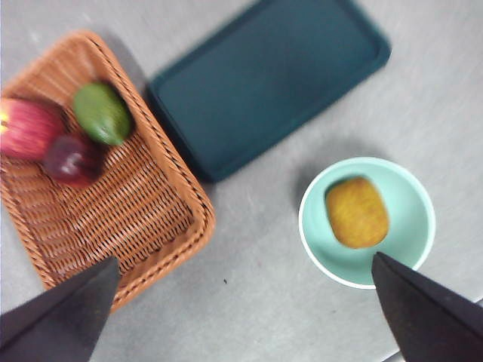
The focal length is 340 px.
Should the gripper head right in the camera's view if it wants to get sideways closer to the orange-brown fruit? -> Yes.
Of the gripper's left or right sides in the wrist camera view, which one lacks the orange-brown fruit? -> Left.
